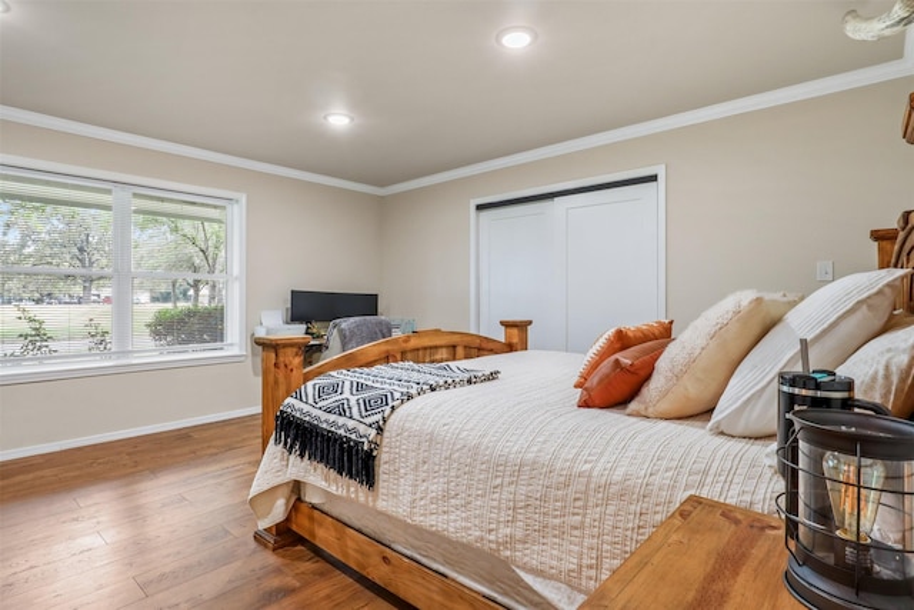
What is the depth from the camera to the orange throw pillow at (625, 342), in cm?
194.1
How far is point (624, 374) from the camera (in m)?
1.639
